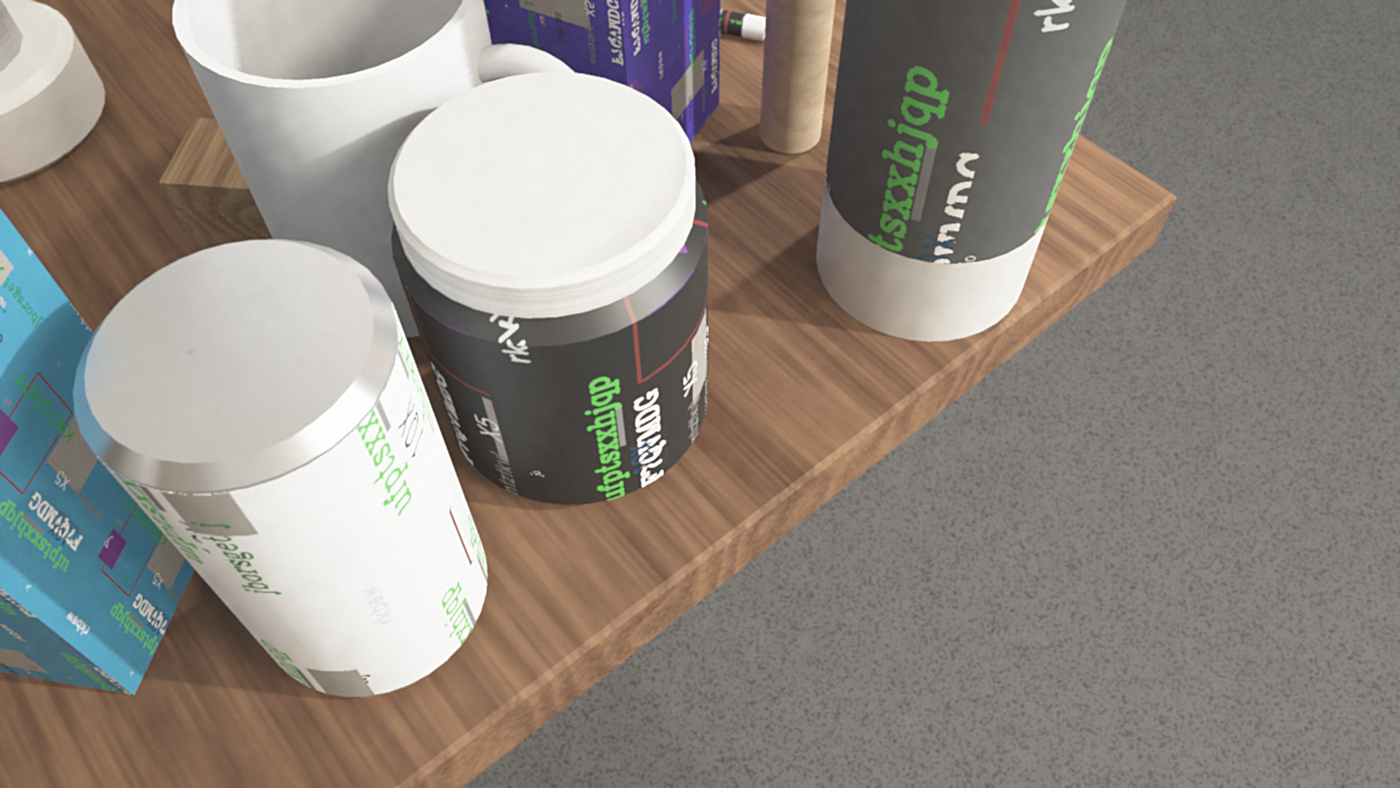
The camera depth at the can located at column 290, row 458 is 0.21m.
The segment joining the can located at column 290, row 458 and the spot at column 28, row 621 has a length of 0.11m.
Depth comparison of the spot at column 126, row 672 and the jar located at column 558, row 281: the farther is the spot at column 126, row 672.
Looking at the spot at column 566, row 51 and the spot at column 515, row 96, what sits nearer the lens is the spot at column 515, row 96.
The camera depth at the spot at column 452, row 178 is 0.27m.
